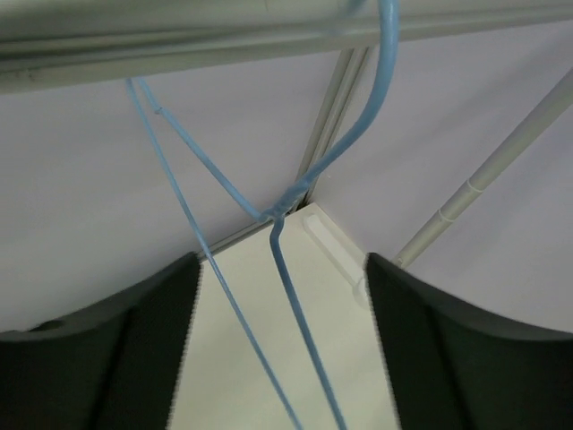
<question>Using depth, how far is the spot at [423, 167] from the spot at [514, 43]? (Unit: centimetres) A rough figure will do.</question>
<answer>About 18 cm.</answer>
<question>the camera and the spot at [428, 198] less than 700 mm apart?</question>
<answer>yes</answer>
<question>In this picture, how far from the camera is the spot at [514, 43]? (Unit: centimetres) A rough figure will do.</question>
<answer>About 35 cm.</answer>
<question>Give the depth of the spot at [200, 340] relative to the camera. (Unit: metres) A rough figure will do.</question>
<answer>I'd estimate 0.52 m.</answer>
